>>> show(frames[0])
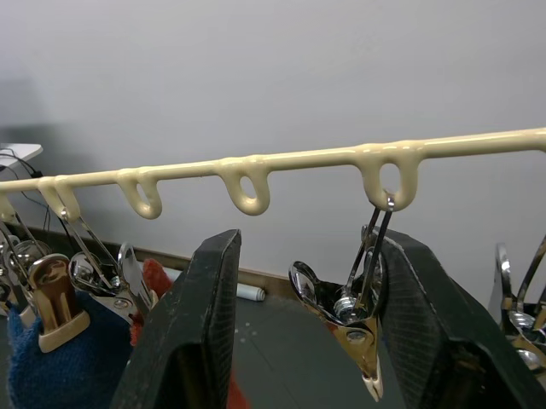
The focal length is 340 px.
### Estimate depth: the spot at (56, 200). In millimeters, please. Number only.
124

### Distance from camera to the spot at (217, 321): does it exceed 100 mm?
No.

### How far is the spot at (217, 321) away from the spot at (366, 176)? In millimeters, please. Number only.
58

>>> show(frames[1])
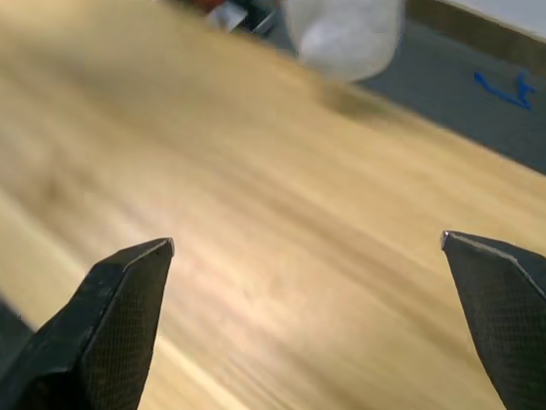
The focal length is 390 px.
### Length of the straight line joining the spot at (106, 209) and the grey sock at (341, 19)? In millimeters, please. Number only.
218

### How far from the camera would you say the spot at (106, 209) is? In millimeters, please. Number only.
299

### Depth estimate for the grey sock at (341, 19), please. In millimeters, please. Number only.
240

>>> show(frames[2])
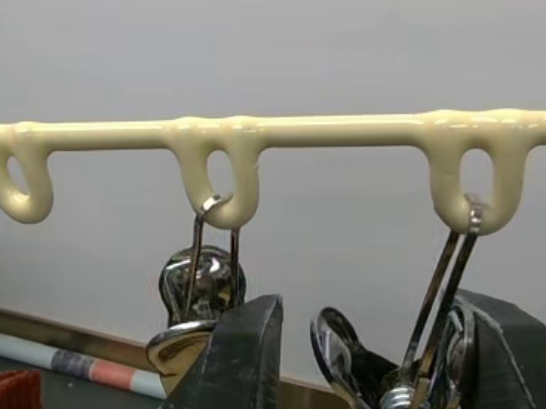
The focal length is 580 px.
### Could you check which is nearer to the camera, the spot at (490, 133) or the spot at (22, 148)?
spot at (490, 133)

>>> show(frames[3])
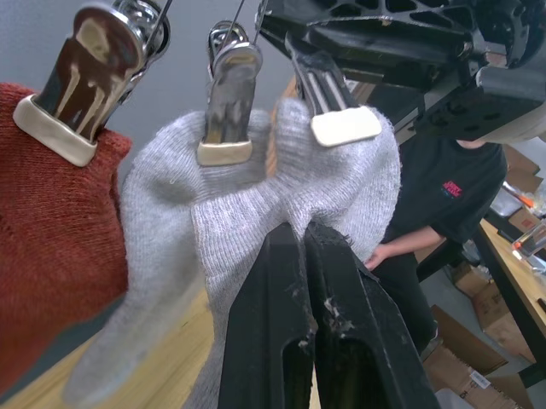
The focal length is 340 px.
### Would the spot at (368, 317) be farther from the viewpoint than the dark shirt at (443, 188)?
No.

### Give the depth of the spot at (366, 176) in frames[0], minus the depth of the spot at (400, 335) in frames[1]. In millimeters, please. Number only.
-124

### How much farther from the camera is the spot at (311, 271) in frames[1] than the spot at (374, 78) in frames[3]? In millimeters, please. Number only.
132

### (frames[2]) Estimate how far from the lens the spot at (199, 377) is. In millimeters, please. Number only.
74

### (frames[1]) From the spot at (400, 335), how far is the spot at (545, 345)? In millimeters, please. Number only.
167

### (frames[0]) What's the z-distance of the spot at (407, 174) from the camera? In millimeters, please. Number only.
92

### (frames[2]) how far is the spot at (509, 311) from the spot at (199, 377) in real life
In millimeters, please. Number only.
47

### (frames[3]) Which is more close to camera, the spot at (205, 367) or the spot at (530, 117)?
spot at (205, 367)

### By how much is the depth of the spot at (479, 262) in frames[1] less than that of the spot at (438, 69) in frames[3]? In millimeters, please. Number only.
24

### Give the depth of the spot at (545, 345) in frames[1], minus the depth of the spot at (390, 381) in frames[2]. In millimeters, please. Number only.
-35

